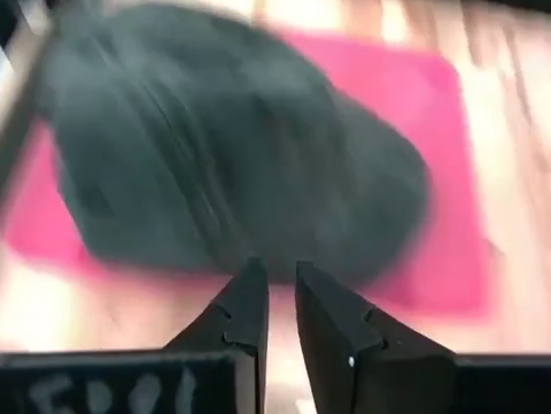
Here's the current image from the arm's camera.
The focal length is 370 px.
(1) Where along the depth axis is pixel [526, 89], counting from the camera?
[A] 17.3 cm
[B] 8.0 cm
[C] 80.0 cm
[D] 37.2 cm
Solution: D
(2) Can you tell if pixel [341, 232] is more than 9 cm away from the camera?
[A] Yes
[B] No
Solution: A
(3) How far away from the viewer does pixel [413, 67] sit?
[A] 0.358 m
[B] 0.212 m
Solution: A
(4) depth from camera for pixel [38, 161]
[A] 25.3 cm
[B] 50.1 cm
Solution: A
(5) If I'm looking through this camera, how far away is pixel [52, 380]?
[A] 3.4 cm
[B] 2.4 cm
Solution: A
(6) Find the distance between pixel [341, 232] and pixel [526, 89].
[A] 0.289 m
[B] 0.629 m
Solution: A
